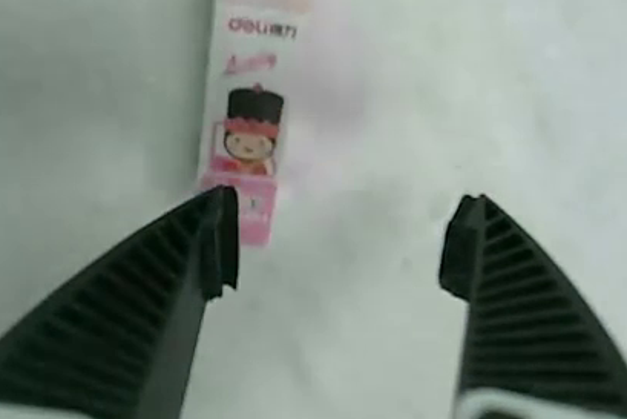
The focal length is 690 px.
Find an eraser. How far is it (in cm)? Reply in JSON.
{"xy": [255, 79], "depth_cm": 14.3}
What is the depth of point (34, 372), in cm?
8.6
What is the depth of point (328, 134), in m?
0.159
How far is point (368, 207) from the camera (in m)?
0.169
